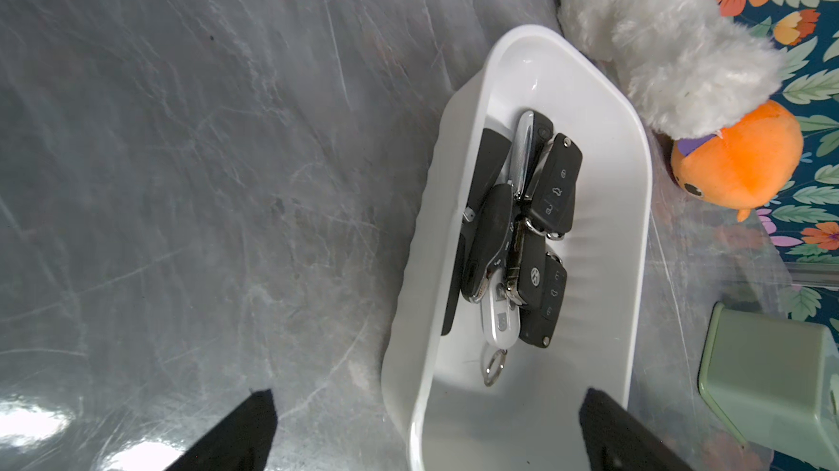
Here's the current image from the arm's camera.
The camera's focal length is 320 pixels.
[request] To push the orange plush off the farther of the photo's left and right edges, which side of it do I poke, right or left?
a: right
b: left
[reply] a
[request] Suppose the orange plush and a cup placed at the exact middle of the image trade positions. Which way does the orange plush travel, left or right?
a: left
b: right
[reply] a
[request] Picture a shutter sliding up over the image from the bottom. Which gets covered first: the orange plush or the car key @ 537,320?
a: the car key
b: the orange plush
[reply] a
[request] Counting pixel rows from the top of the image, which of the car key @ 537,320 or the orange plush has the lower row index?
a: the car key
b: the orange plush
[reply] b
